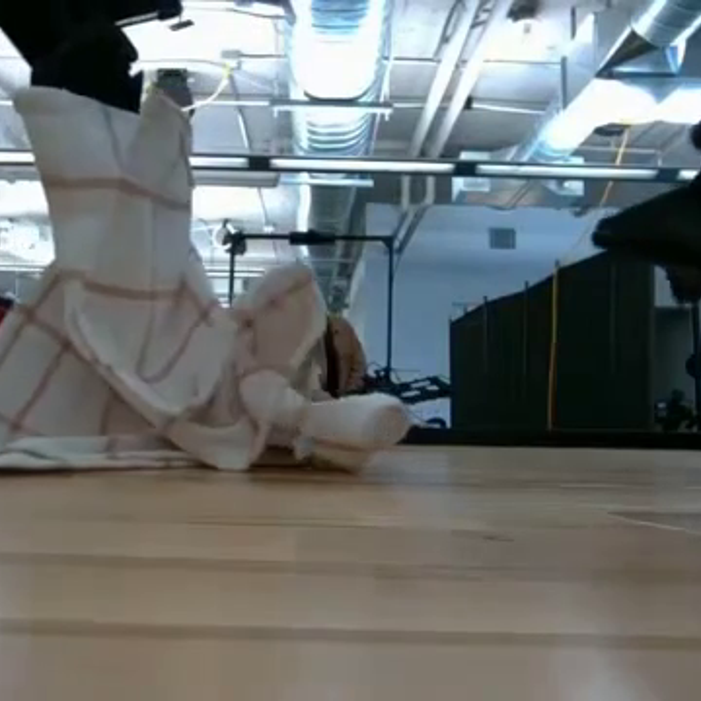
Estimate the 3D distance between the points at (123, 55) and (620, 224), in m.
0.309
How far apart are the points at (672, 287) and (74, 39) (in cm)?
43.7
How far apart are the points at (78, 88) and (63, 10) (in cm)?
8.0
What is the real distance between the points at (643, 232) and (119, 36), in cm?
32.4
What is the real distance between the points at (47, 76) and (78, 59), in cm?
1.9
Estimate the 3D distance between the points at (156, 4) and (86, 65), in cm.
9.0
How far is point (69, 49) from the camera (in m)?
0.340
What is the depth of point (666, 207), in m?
0.384
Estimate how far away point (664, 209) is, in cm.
38.4
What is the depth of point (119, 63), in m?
0.349
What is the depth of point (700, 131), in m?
0.427
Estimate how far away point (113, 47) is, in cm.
34.5
